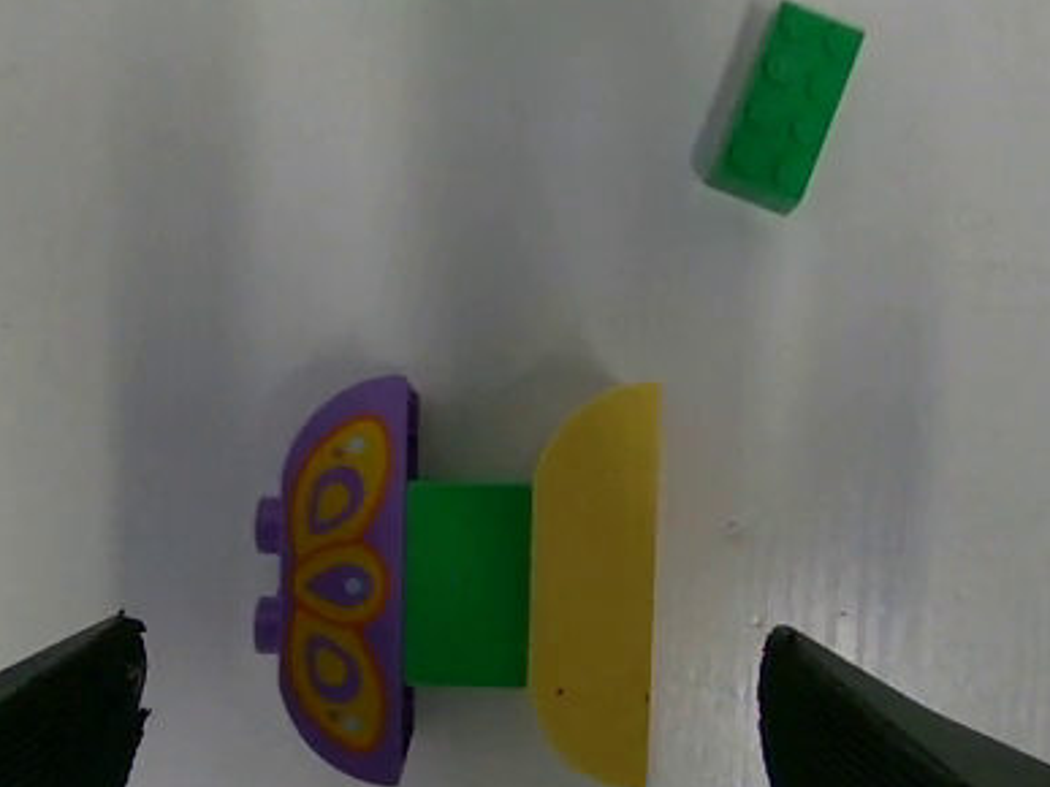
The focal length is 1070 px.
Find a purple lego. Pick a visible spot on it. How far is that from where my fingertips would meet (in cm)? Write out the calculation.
Where the fingertips would meet: pixel (448, 646), depth ≈ 14.9 cm
Purple lego: pixel (326, 622), depth ≈ 16.3 cm
Forward = object depth - fingertip depth = 16.3 - 14.9 = 1.4 cm
Right of the fingertips ≈ -1.9 cm
Down from the fingertips ≈ -0.2 cm
Distance = sqrt(forward^2 + right^2 + down^2) = sqrt(1.4^2 + (-1.9)^2 + (-0.2)^2) = 2.4 cm
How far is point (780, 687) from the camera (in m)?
0.139
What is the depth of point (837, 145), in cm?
19.1
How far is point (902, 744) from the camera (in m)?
0.100
